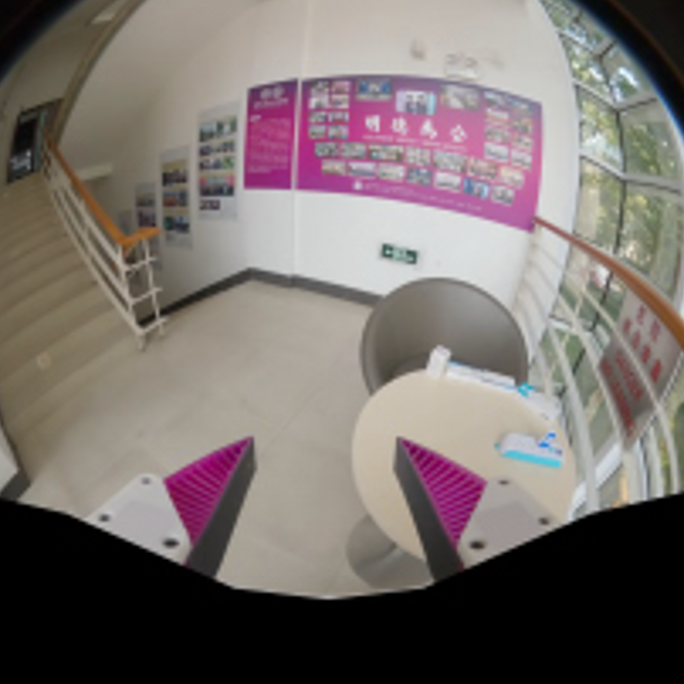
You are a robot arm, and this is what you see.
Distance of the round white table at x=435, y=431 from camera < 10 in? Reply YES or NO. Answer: NO
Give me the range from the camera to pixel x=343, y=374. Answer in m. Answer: 2.035 m
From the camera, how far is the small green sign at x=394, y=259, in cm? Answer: 257.4 cm
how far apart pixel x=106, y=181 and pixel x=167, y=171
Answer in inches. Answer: 90.4 in
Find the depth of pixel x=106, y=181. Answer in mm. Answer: 3546 mm
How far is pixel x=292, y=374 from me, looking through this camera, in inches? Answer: 78.6 in
